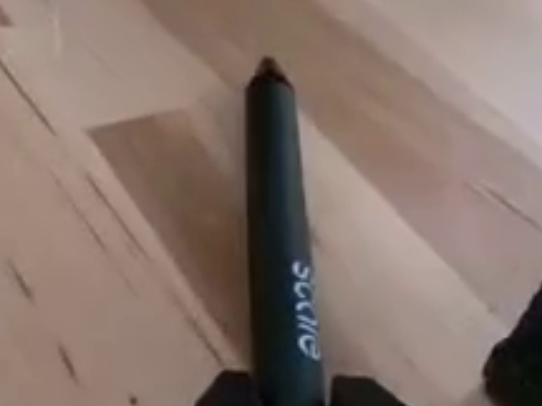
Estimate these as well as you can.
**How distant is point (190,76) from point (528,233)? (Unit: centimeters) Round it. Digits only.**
6

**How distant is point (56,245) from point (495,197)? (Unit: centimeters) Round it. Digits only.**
7

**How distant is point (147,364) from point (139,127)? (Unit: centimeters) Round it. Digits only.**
5

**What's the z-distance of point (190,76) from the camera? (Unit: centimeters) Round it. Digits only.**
15

